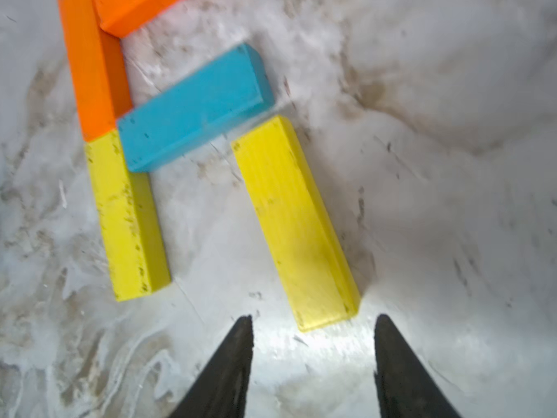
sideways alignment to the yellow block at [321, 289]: right by 0.2 centimetres
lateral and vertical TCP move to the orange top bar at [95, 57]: left by 12.9 centimetres, then up by 7.2 centimetres
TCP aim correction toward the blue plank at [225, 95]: left by 4.4 centimetres, then up by 5.9 centimetres
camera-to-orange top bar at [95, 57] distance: 16.1 centimetres
